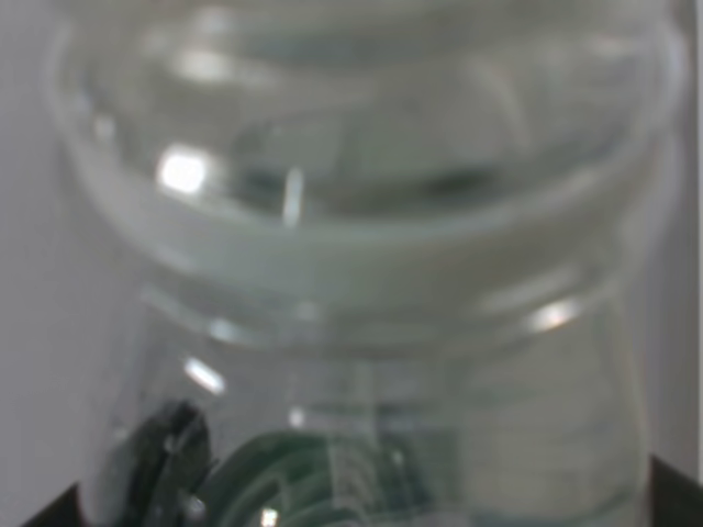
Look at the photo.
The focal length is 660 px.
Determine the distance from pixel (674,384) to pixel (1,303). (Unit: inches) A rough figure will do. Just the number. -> 10
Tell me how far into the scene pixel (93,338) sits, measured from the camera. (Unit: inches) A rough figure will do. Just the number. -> 11
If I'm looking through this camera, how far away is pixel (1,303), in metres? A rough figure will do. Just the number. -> 0.28
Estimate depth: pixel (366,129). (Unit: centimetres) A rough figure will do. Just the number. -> 31
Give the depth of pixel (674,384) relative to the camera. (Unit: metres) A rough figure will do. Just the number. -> 0.24
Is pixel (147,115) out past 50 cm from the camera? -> No
